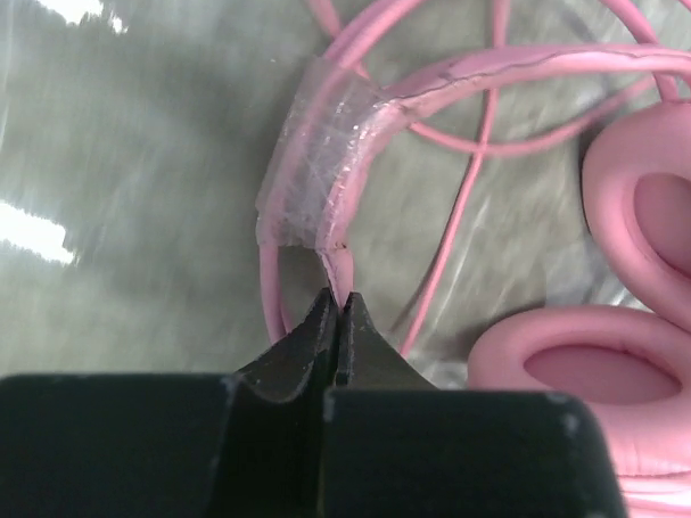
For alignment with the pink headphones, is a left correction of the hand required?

No

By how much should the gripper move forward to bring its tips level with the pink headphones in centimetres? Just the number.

6

